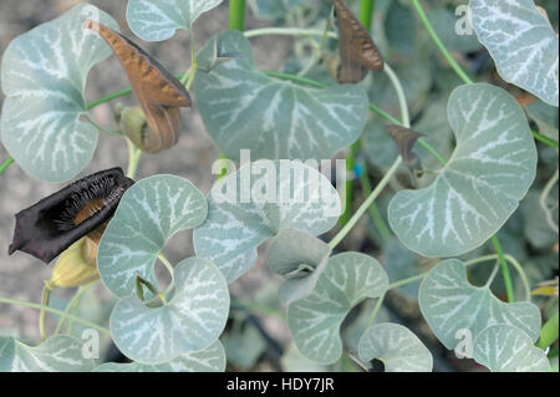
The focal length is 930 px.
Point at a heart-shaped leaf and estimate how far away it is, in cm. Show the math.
Position in the image: (273, 110)
Endpoints: (194, 85), (359, 136)
Size in the image = √((359 − 194)² + (136 − 85)²) = 173 px
Physical size ≈ 4.8 cm
Depth = focal length × physical size ÷ size in the image = 930 × 4.8 ÷ 173 = 25.8 cm
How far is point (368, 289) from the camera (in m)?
0.25
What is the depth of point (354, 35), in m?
0.24
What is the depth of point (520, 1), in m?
0.24
